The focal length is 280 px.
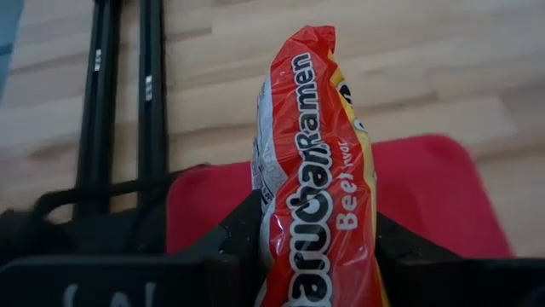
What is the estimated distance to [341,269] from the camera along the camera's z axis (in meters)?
0.06

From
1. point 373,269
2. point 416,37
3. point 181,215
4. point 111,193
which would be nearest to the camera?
point 373,269

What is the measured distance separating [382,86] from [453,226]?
147 mm

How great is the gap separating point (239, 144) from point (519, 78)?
0.27 meters

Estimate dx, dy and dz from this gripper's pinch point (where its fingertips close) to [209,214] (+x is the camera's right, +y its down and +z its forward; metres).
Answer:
(-0.051, 0.018, 0.065)

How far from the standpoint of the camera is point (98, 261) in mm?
35

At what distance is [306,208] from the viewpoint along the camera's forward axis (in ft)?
0.22

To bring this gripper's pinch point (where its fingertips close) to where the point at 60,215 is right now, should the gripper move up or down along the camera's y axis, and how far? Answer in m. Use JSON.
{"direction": "down", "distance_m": 0.033}

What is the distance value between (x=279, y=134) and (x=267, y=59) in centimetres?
22.0

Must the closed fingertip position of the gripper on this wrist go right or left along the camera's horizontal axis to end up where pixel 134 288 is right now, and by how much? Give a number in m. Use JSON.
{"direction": "left", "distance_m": 0.028}

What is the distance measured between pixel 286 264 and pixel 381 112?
222 mm

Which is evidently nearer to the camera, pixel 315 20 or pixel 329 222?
pixel 329 222

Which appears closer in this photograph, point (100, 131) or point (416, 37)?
point (100, 131)

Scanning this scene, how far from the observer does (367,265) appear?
0.06 m

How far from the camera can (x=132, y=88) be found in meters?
0.28

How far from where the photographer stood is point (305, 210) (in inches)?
2.68

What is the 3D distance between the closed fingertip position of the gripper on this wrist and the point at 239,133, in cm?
15.7

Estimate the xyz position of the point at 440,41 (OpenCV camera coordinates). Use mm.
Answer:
(169, -116, 277)

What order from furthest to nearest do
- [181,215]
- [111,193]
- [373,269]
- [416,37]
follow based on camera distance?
[416,37]
[111,193]
[181,215]
[373,269]

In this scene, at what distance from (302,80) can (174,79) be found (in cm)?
22.5

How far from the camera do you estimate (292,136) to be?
8.2 centimetres

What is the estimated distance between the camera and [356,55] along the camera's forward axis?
278mm

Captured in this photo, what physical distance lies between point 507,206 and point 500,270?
24.1cm

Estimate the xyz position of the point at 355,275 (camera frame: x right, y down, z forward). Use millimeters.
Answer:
(18, 27, 61)

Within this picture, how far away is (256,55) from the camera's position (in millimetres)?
286

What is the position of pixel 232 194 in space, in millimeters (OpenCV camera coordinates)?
(-27, 26, 183)
